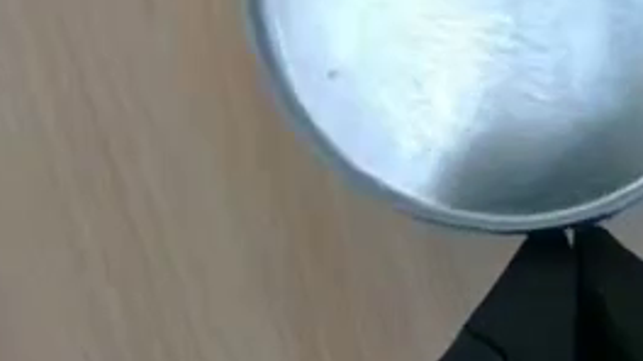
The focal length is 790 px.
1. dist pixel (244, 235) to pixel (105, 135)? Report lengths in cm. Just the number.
4.4
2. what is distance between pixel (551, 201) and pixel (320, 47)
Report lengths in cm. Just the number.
3.9
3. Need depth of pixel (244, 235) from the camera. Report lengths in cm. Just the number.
20.1
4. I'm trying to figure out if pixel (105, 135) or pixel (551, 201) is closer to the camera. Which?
pixel (551, 201)
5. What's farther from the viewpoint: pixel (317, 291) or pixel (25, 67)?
pixel (25, 67)
